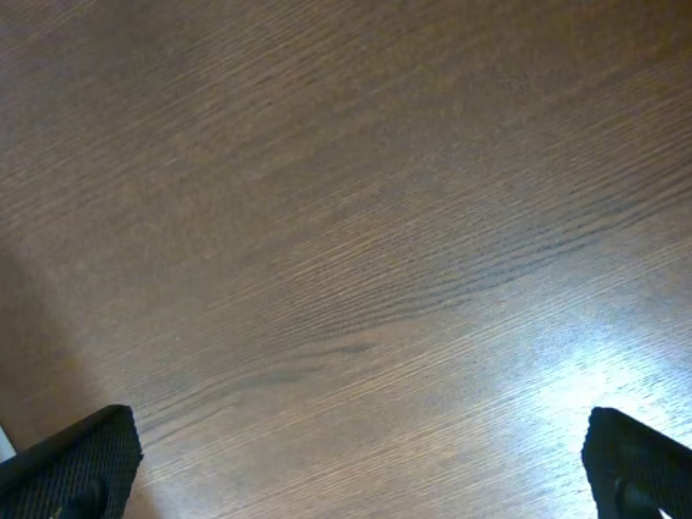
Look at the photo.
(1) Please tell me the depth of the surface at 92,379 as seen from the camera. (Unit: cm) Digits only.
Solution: 33.4
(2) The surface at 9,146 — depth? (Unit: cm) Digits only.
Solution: 31.2
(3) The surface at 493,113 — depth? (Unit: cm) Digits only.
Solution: 29.0
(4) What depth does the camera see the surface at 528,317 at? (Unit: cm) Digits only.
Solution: 30.8
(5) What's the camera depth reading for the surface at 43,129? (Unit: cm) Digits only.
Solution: 30.9
